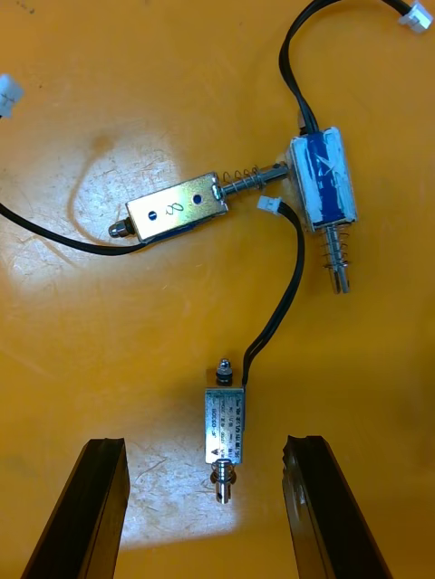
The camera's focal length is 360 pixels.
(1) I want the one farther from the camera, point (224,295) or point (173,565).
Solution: point (173,565)
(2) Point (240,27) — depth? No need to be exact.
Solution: approximately 11 centimetres
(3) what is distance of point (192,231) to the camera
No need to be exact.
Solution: approximately 13 centimetres
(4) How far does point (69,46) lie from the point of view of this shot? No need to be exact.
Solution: approximately 12 centimetres
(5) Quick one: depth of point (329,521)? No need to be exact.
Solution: approximately 7 centimetres
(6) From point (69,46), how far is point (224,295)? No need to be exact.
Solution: approximately 10 centimetres
